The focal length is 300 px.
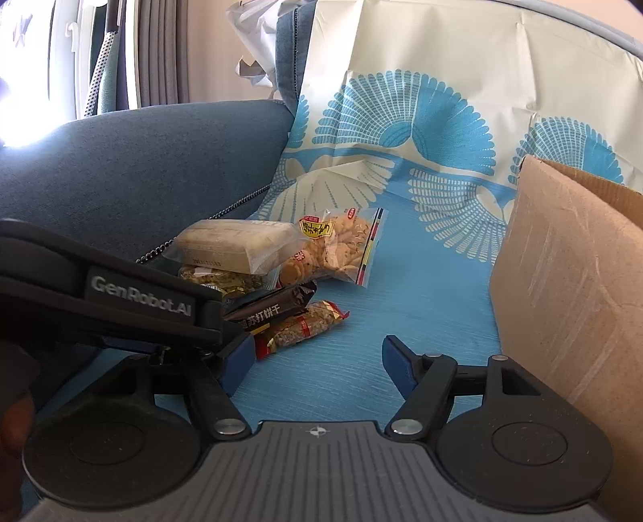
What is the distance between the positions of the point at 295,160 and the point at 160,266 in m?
0.263

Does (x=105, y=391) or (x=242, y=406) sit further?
(x=242, y=406)

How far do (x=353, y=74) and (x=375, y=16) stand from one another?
0.527 feet

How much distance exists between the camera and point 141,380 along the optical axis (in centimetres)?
7.2

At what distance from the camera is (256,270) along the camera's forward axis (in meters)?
0.179

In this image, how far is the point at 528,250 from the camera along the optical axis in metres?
0.170

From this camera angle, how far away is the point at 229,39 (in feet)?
2.125

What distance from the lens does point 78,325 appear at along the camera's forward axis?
2.46 inches

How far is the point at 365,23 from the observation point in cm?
39.0

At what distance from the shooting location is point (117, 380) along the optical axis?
0.069 metres

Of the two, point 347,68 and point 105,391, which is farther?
point 347,68

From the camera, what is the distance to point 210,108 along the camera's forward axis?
32.1 centimetres

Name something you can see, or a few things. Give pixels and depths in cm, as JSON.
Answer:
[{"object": "brown cardboard box", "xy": [563, 281], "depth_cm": 11.3}]

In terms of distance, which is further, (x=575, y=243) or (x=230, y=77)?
(x=230, y=77)

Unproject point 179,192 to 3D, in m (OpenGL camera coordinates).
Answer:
(-0.131, 0.073, -0.255)

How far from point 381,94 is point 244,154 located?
22.3 centimetres

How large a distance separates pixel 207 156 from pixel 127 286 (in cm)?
24.9

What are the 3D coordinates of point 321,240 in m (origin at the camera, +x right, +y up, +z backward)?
(0.002, 0.024, -0.252)
